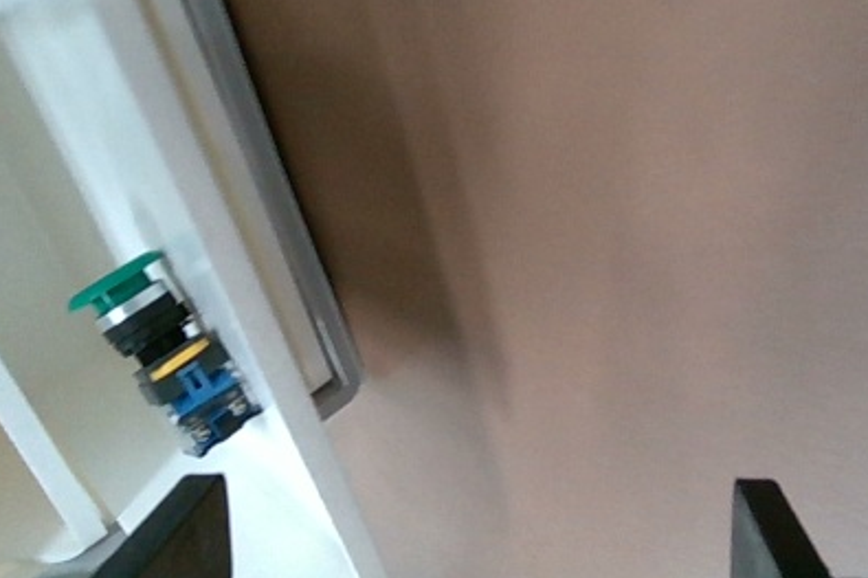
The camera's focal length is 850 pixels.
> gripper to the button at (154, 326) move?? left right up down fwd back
Left: 13.6 centimeters, up: 0.0 centimeters and forward: 16.3 centimeters
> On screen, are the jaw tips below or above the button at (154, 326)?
Below
